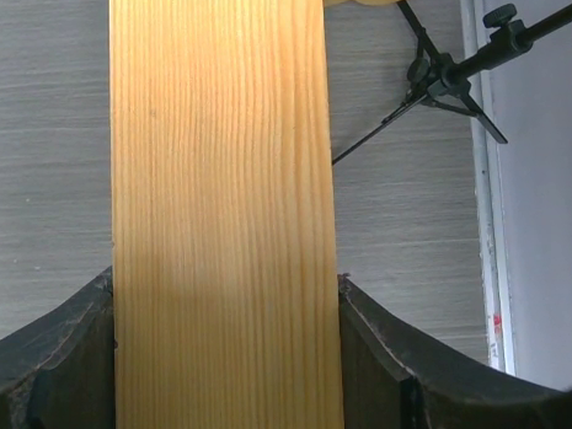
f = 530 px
Question: Can you tell me which is farther away, the black stand near (x=465, y=69) or the spot at pixel (x=477, y=225)?
Answer: the spot at pixel (x=477, y=225)

Question: What's the camera depth reading for the spot at pixel (x=417, y=203) (m)?
Answer: 0.518m

Question: how much deeper in the frame is the spot at pixel (x=507, y=180) than the spot at pixel (x=23, y=412)
Report lengths in m.
Answer: 0.464m

Question: how far away is the spot at pixel (x=484, y=273) from the camera in this shot
Report lengths in m.
Answer: 0.520m

Question: From the camera, how far is the spot at pixel (x=444, y=11) (m)?
Answer: 0.534m

